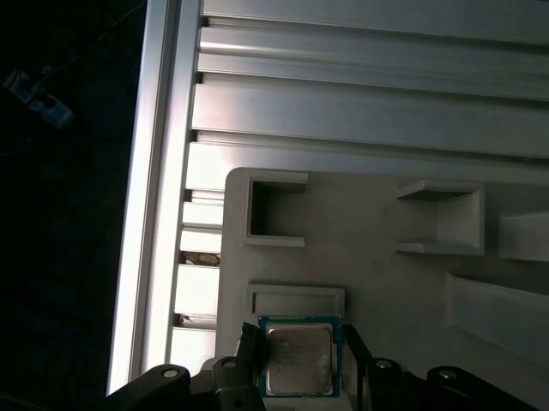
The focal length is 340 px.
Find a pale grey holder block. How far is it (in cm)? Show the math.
Pixel: (455, 203)
Opposite edges: (439, 253), (440, 180)
Size in the image = √((440 − 439)² + (253 − 180)²) = 73 px
True size ≈ 3.8 cm
Distance = focal length × true size ÷ size in the image = 340 × 3.8 ÷ 73 = 17.7 cm
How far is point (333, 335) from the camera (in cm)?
15.3
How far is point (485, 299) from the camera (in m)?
0.174
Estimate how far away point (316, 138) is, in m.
0.223
